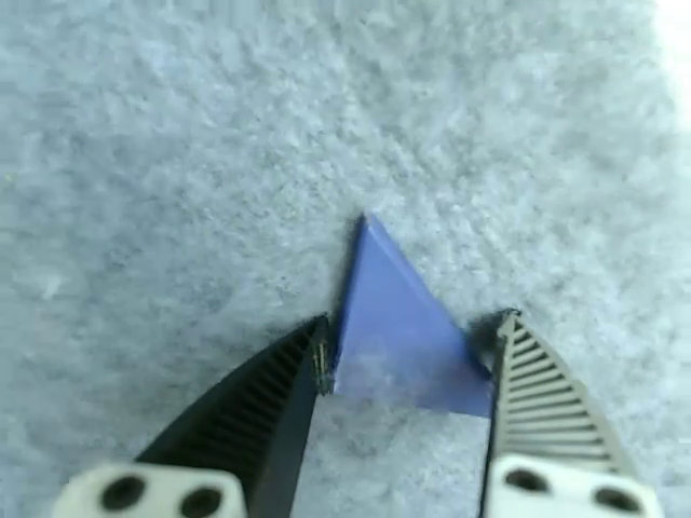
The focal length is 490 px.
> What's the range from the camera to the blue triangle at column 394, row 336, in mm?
110 millimetres, roughly.
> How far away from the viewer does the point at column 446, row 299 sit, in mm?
The point at column 446, row 299 sits about 112 millimetres away.
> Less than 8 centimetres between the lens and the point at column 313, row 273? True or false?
false
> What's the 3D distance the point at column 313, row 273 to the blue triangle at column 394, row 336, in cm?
That's roughly 2.3 centimetres.
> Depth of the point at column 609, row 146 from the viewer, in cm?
It's 9.6 centimetres away.
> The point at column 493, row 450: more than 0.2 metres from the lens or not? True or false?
false
